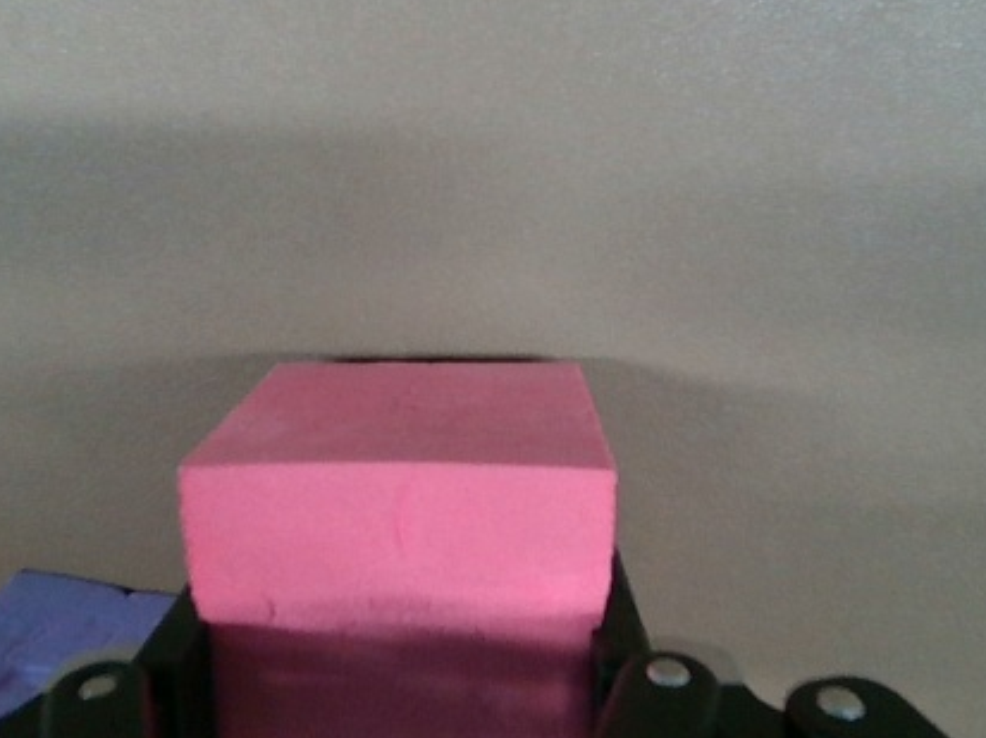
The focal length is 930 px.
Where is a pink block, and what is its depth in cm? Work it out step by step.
Location: (402, 526)
Endpoints: (194, 588), (607, 588)
Apparent size = 607 - 194 = 413 px
Actual size ≈ 5.6 cm
Depth = focal length × actual size / apparent size = 930 × 5.6 / 413 = 12.6 cm
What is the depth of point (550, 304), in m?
0.190
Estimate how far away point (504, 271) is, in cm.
18.9
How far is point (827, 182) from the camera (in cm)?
18.3
